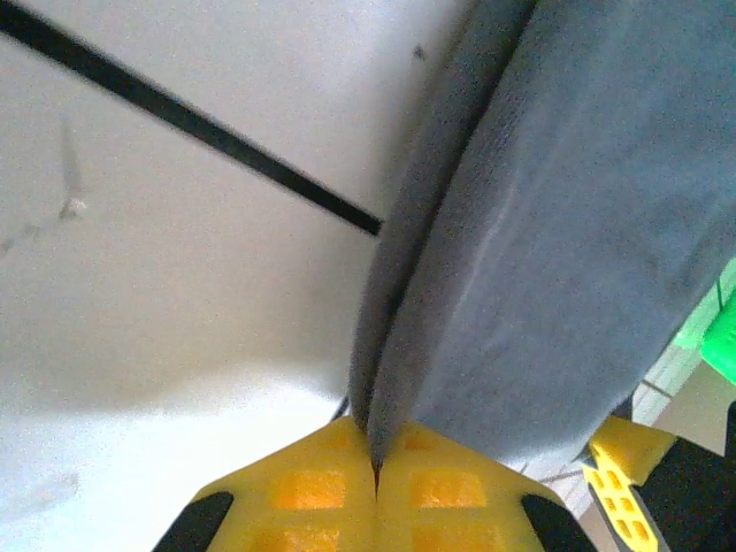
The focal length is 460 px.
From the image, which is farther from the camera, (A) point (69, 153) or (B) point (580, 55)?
(B) point (580, 55)

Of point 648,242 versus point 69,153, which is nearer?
point 69,153

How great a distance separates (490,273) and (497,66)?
51 millimetres

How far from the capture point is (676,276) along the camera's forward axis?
0.635ft

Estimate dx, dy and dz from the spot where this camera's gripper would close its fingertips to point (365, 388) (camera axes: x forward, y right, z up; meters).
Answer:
(0.005, -0.002, 0.010)

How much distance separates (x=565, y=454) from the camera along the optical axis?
226 mm

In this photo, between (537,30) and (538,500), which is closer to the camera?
(538,500)

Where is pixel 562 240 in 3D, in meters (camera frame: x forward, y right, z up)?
(0.131, 0.057, 0.011)

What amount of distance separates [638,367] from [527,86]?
186 mm

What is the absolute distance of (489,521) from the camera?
0.058m

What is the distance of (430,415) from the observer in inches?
5.28

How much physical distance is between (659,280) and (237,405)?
174 mm

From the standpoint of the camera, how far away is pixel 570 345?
0.554ft

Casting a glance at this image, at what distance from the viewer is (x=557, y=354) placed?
0.545 feet

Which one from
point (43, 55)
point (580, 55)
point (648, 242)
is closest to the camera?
point (43, 55)

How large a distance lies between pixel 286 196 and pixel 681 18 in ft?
0.353

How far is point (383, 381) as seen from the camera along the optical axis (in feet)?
0.316

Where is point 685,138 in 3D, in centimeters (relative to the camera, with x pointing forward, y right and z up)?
(14.2, 10.1, 4.4)

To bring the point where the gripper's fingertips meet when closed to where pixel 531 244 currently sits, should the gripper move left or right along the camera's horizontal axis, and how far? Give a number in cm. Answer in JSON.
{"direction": "right", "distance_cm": 4.4}

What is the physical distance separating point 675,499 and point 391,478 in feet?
0.666

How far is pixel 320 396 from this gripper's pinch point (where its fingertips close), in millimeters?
22

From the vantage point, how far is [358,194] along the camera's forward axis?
3.42 inches

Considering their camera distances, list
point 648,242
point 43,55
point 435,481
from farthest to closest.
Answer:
point 648,242 → point 435,481 → point 43,55

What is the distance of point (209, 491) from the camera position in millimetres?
64

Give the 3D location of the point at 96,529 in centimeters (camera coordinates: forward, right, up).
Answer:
(8.9, -5.3, -5.0)

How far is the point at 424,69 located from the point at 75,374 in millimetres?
78

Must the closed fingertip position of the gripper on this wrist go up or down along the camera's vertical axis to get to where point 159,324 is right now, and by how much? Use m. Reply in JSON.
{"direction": "up", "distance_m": 0.027}
